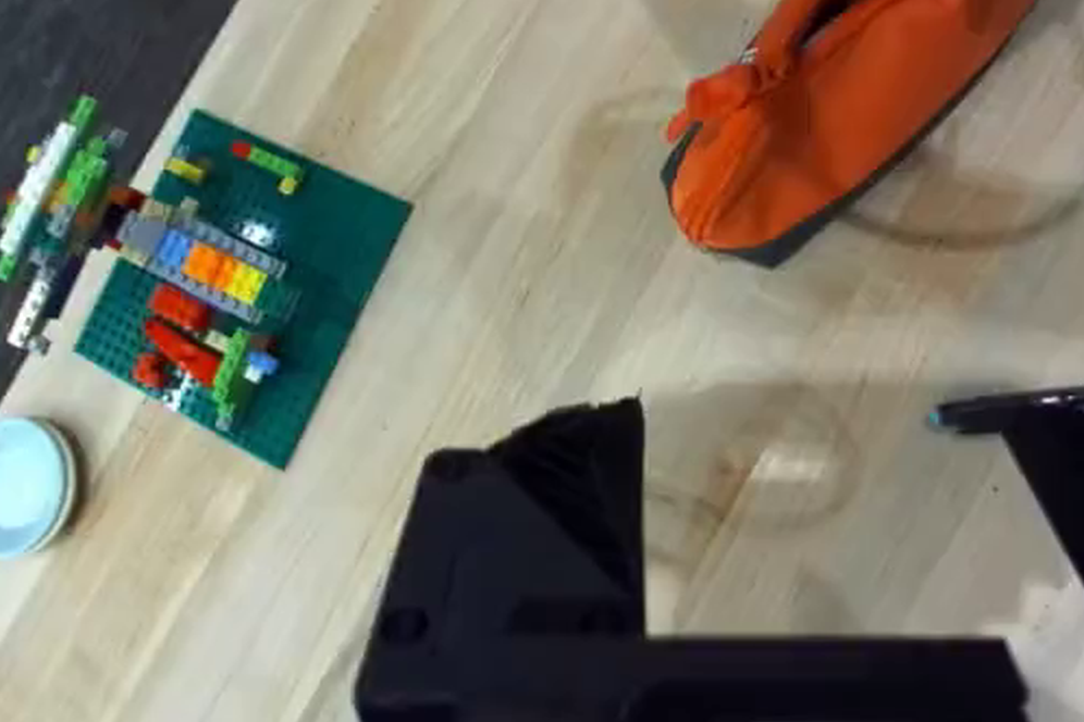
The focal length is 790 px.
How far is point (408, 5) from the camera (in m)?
0.46
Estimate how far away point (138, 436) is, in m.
0.45
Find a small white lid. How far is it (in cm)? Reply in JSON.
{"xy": [9, 483], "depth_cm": 45.6}
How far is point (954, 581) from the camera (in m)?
0.35
